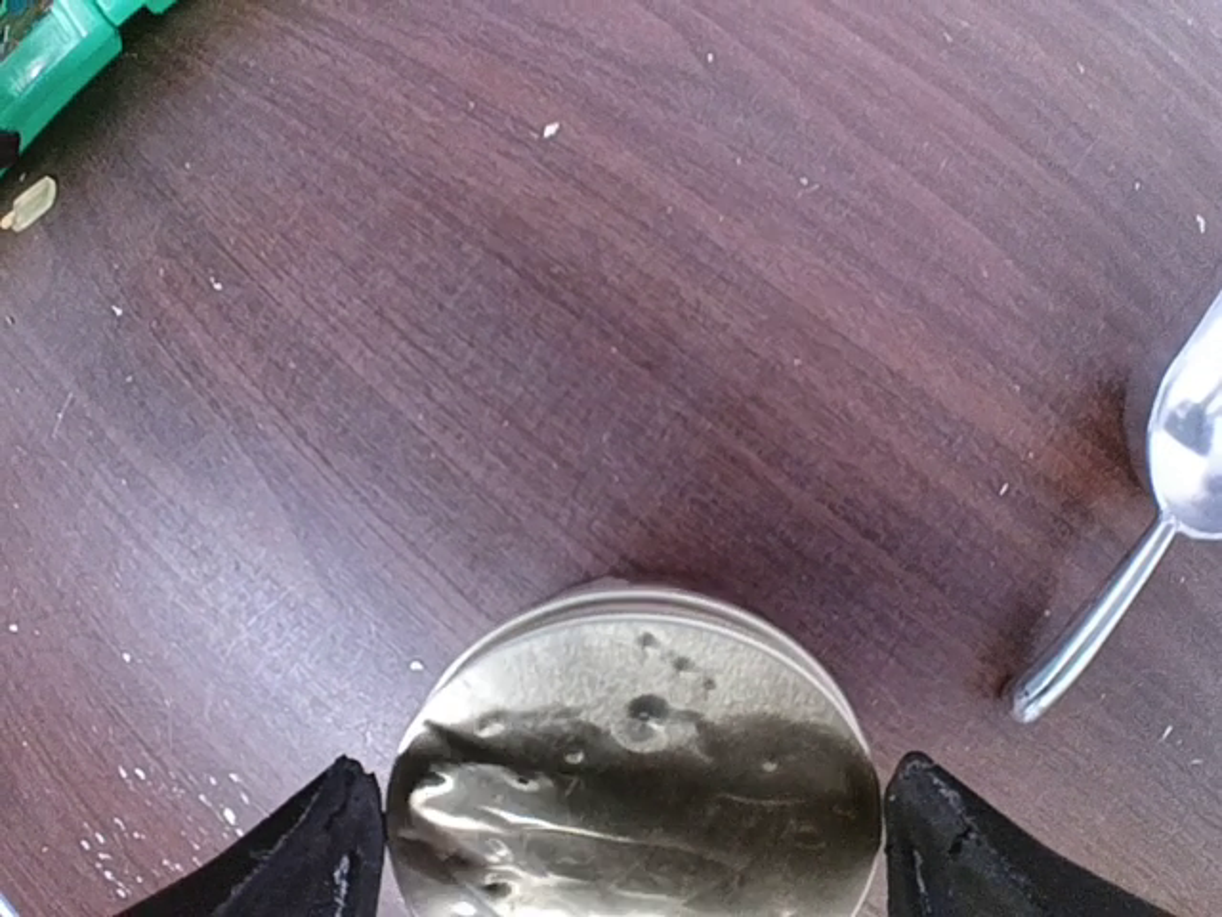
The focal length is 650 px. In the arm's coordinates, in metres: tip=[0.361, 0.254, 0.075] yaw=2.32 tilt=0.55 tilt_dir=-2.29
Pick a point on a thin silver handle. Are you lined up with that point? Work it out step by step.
Thin silver handle: at (1041, 686)
Where the gripper would land: (631, 801)
Error right in the image ≈ 0.101 m
Error up in the image ≈ -0.001 m
Image right, in the arm's axes = (cos(yaw), sin(yaw)) = (cos(2.32), sin(2.32)) = (-0.681, 0.732)
Image up, in the arm's axes = (-sin(yaw), cos(yaw)) = (-0.732, -0.681)
Move = error right × image right + error up × image up = 0.101 × (-0.681, 0.732) + (-0.001) × (-0.732, -0.681) = (-0.068, 0.075) m
New position = tip + move = (0.361, 0.254) + (-0.068, 0.075) = (0.293, 0.329) m
Length of the move = √((-0.068)² + 0.075²) = 0.101 m
Lined up (within 0.02 m)? 0.101 ≥ 0.02, so no
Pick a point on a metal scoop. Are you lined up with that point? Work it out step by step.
Metal scoop: at (1177, 434)
Where the gripper would land: (631, 801)
Error right in the image ≈ 0.135 m
Error up in the image ≈ 0.060 m
Image right, in the arm's axes = (cos(yaw), sin(yaw)) = (cos(2.32), sin(2.32)) = (-0.681, 0.732)
Image up, in the arm's axes = (-sin(yaw), cos(yaw)) = (-0.732, -0.681)
Move = error right × image right + error up × image up = 0.135 × (-0.681, 0.732) + 0.060 × (-0.732, -0.681) = (-0.136, 0.058) m
New position = tip + move = (0.361, 0.254) + (-0.136, 0.058) = (0.225, 0.312) m
Length of the move = √((-0.136)² + 0.058²) = 0.148 m
Lined up (within 0.02 m)? 0.148 ≥ 0.02, so no
